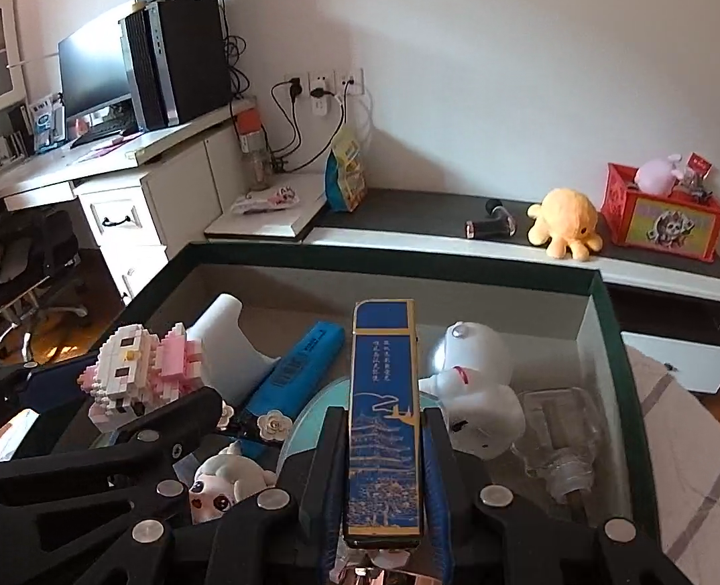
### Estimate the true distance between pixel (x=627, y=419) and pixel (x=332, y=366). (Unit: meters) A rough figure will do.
0.16 meters.

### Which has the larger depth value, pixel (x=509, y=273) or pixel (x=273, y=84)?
Pixel (x=273, y=84).

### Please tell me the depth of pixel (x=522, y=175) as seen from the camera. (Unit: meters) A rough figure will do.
1.09 meters.

